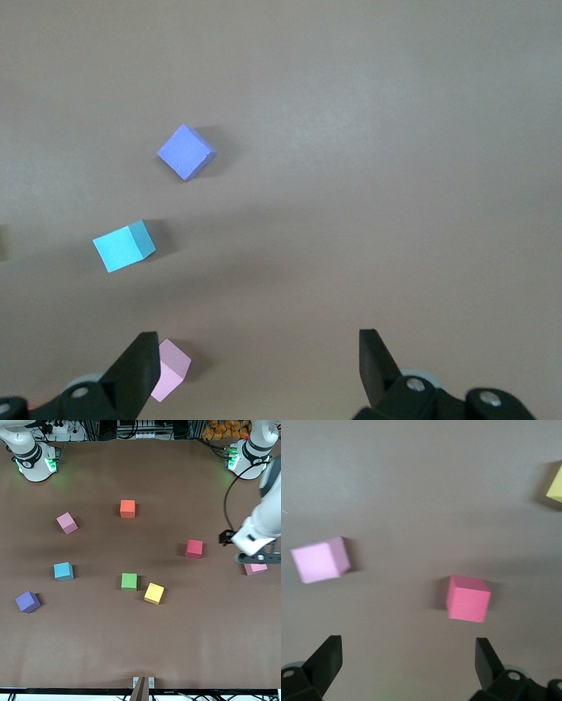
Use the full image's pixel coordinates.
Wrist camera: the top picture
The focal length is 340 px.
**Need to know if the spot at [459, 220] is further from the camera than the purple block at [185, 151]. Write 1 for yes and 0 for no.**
1

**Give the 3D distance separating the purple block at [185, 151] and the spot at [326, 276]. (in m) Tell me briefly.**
The purple block at [185, 151] and the spot at [326, 276] are 0.322m apart.

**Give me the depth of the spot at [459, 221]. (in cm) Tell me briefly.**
The distance from the camera to the spot at [459, 221] is 59.6cm.

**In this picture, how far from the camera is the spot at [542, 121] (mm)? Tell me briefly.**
The distance from the camera to the spot at [542, 121] is 572mm.

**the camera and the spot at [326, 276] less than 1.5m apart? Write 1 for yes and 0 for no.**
1

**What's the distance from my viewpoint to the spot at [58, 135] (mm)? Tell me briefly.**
The spot at [58, 135] has a depth from the camera of 564mm.

